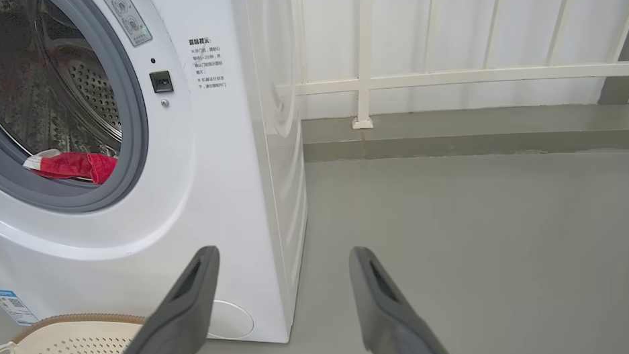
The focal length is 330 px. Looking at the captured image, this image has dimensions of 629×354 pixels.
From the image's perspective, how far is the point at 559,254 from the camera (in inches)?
30.31

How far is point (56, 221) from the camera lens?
473mm

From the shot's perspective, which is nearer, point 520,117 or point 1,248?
point 1,248

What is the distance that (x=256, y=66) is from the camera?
379 mm

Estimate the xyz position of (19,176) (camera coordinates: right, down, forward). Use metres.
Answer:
(-0.462, -0.006, 0.465)

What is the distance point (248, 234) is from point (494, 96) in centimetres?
130.0

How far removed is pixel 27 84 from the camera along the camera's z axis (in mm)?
637

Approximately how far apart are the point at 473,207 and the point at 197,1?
868 mm

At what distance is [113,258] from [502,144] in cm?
121.3

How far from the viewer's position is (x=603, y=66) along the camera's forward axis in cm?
120.1

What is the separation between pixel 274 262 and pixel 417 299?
360 mm

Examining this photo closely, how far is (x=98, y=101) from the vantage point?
76.0 centimetres

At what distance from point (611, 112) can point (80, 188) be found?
5.412 feet

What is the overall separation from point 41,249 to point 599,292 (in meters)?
1.032

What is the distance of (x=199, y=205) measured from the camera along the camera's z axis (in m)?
0.419

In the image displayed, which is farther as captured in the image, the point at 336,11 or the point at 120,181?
the point at 336,11

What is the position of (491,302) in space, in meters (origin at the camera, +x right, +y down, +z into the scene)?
(0.347, 0.247, 0.659)

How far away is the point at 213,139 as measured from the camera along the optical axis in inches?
14.84

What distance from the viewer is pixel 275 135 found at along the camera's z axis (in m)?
0.475

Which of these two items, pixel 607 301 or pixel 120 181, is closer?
pixel 120 181

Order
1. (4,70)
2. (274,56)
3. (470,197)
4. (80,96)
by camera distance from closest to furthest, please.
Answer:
(274,56), (4,70), (80,96), (470,197)

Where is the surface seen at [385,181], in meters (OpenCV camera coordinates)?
(0.226, 0.016, 1.120)

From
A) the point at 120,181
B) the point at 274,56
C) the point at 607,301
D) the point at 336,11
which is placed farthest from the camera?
the point at 336,11
